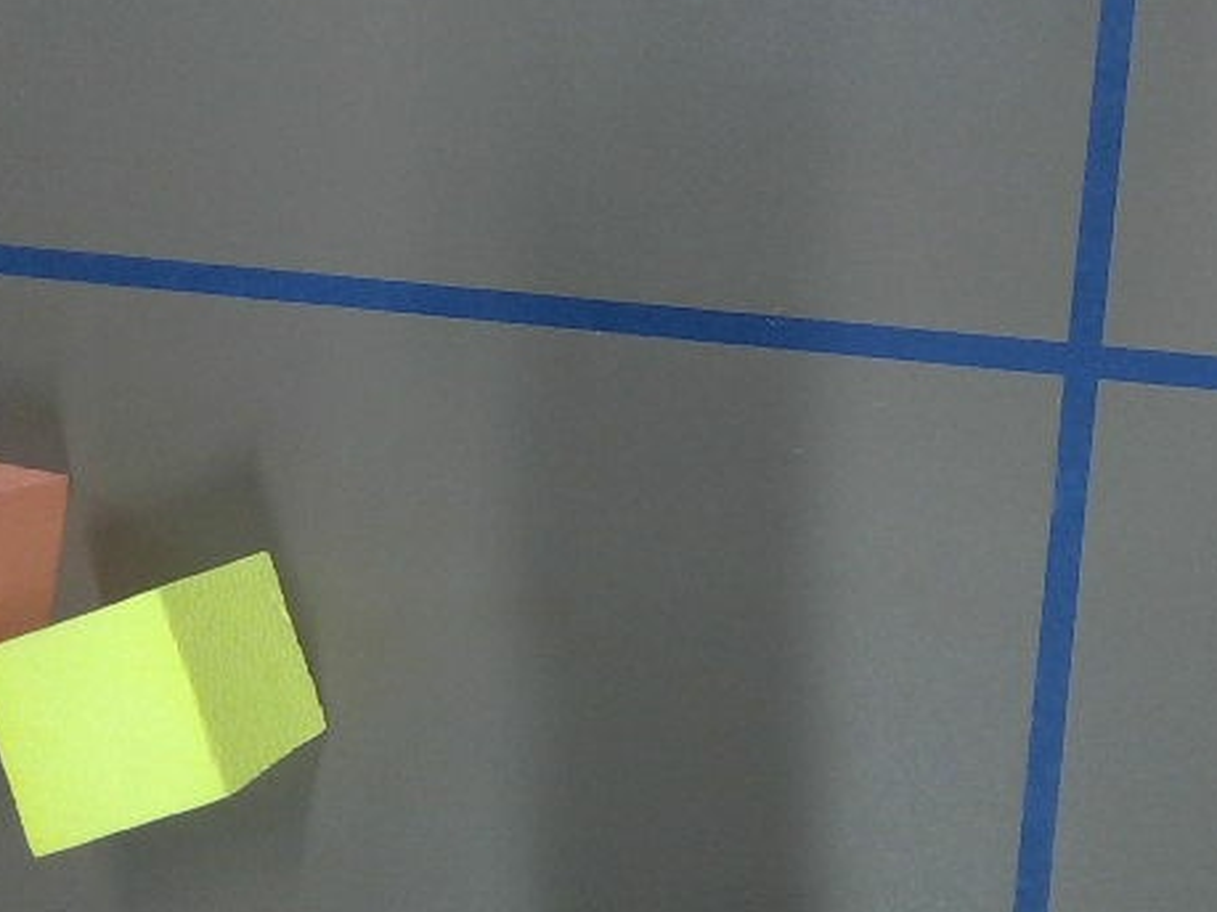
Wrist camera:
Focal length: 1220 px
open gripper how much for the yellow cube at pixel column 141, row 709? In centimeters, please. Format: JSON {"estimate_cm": 6}
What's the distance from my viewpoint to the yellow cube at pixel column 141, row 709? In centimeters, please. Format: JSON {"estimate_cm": 33}
